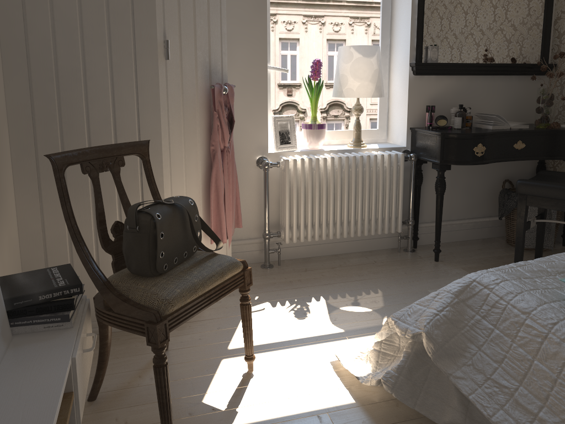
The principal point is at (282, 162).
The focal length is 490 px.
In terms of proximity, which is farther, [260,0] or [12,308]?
[260,0]

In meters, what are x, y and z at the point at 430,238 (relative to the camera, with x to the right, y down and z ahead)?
(1.03, 0.53, 3.40)

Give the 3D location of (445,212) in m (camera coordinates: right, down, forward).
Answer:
(1.14, 0.35, 3.42)

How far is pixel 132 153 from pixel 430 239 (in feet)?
7.42

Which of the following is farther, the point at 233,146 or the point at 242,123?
the point at 242,123

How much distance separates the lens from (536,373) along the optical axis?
1.28m

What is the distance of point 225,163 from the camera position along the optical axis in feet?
8.21

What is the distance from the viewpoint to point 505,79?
3.38m

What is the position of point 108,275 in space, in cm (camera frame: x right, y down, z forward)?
(-78, 51, 220)

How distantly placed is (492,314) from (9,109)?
1943 millimetres

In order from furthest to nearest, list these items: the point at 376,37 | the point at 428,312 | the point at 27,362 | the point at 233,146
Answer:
the point at 376,37 → the point at 233,146 → the point at 428,312 → the point at 27,362

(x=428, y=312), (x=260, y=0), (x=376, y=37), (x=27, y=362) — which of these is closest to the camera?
(x=27, y=362)

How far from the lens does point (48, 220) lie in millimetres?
2089

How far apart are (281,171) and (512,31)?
1.88 metres

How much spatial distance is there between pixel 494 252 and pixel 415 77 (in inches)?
50.3

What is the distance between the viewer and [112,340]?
2.15 m

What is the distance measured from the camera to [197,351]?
2.06 meters

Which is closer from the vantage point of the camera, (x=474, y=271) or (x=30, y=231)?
(x=30, y=231)

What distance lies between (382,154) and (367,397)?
5.21 feet

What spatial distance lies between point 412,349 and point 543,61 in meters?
2.67

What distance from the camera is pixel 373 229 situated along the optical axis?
3090mm

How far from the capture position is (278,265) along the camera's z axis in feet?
9.91

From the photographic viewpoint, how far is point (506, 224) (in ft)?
11.1
